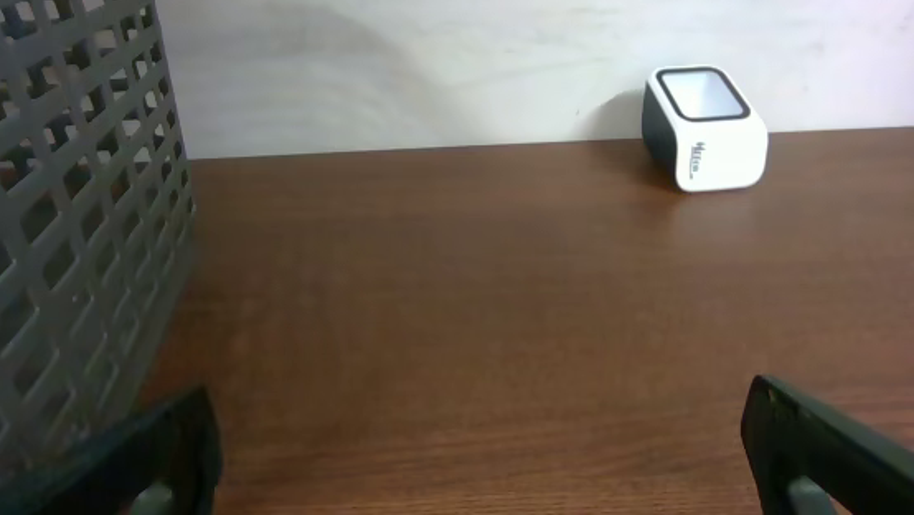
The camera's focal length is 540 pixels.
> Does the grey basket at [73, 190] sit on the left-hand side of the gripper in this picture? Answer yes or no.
Yes.
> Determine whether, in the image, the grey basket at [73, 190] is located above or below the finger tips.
Above.
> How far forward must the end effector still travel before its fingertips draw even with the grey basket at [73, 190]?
About 149 mm.
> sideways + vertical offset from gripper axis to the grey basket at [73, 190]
185 mm left / 22 mm down.
